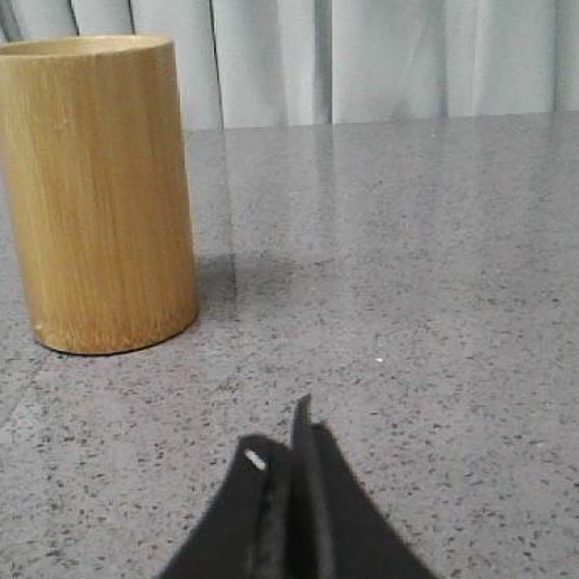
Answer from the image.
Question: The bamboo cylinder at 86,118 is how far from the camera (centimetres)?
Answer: Close to 30.3 cm.

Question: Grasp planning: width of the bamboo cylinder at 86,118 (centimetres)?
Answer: I'd put it at 7.6 cm.

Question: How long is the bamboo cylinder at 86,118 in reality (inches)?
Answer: I'd say 5.9 in.

